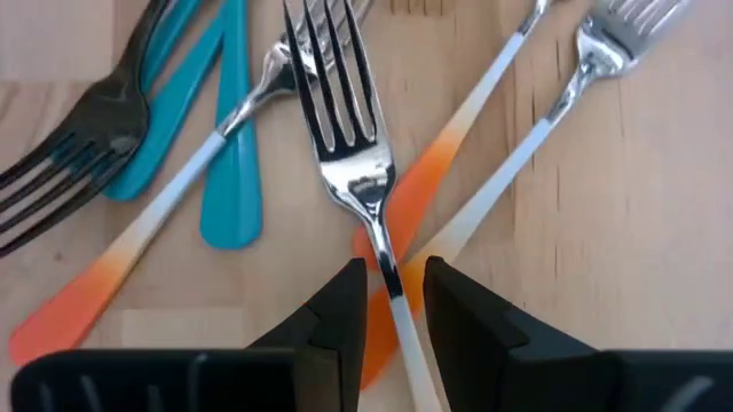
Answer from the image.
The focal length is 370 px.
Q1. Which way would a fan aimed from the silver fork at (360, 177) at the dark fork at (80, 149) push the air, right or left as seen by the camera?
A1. Left.

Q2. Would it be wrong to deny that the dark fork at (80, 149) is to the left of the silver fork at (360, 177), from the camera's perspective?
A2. Yes.

